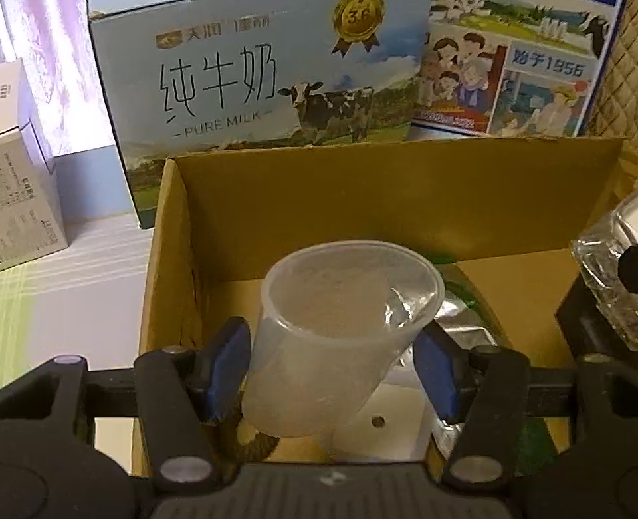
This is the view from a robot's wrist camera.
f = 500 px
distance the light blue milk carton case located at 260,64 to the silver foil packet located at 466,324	9.2 inches
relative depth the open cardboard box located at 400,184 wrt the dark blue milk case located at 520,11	-2.7 inches
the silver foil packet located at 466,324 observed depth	12.2 inches
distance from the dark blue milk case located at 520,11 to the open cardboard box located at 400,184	9.1 inches
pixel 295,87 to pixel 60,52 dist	42.1 inches
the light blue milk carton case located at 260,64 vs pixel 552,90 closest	the light blue milk carton case located at 260,64
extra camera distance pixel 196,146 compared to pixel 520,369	11.2 inches
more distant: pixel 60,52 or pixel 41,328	pixel 60,52
